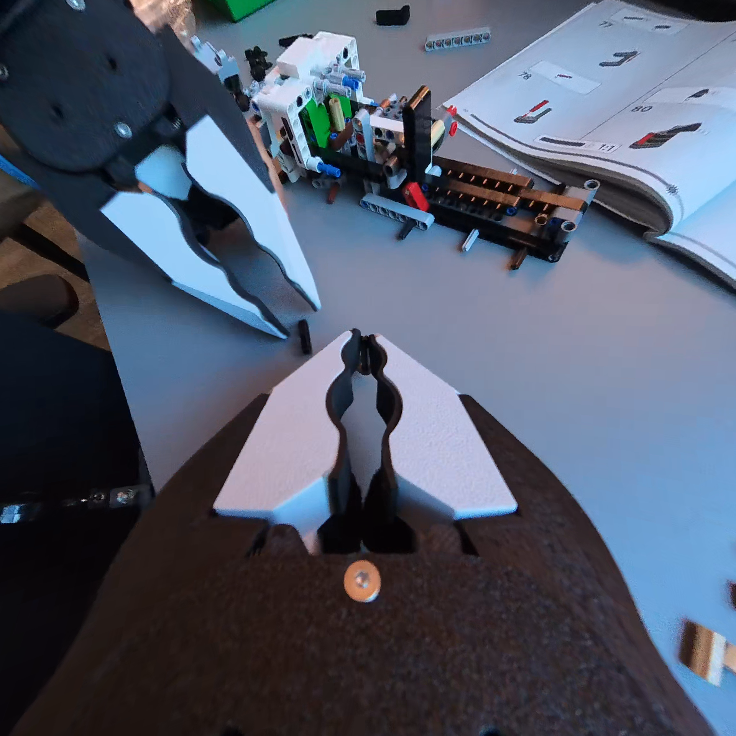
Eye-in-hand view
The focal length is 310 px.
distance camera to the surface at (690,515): 130 mm
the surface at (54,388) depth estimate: 215 mm
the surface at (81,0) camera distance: 120 mm
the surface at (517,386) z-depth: 162 mm
